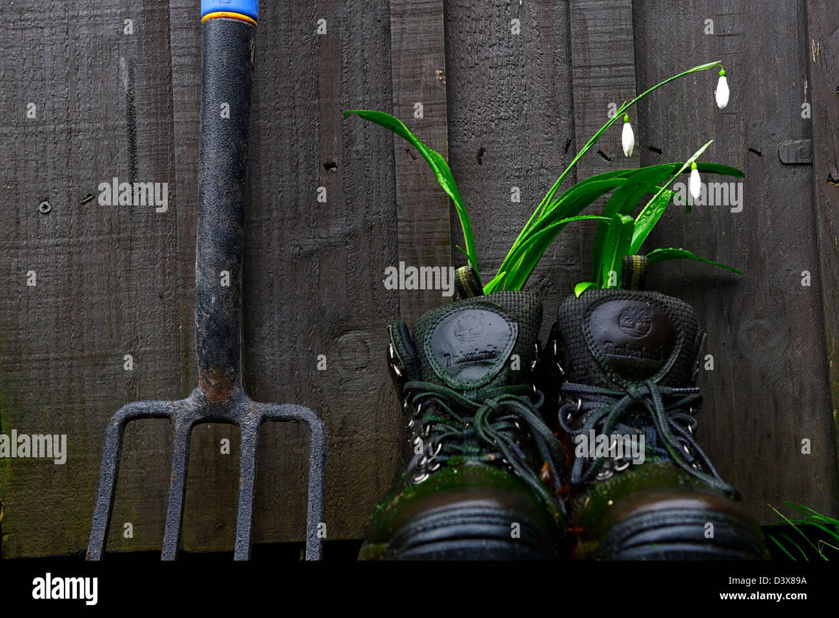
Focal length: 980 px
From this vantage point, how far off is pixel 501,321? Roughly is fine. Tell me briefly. Pixel 501,321 is at a depth of 59 cm.
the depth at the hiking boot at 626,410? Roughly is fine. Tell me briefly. Along the camera's viewing axis, the hiking boot at 626,410 is 57 cm out.
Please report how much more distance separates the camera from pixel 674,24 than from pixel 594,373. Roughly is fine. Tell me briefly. The difference in camera distance, pixel 674,24 minus pixel 594,373, is 18 cm.
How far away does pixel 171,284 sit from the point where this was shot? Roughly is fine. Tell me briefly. Pixel 171,284 is at a depth of 73 cm.
